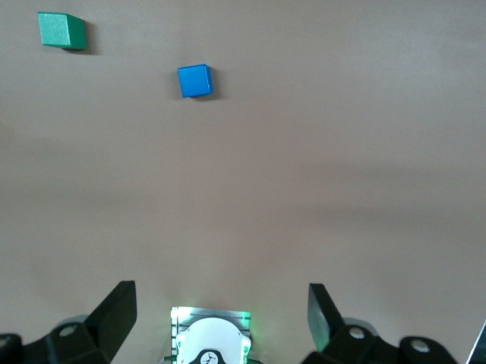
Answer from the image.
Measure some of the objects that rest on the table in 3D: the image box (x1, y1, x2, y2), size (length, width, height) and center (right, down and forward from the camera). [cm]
1. green cube: [38, 12, 87, 50]; [5.8, 5.3, 5.1]; [-30.5, -25.8, 50.7] cm

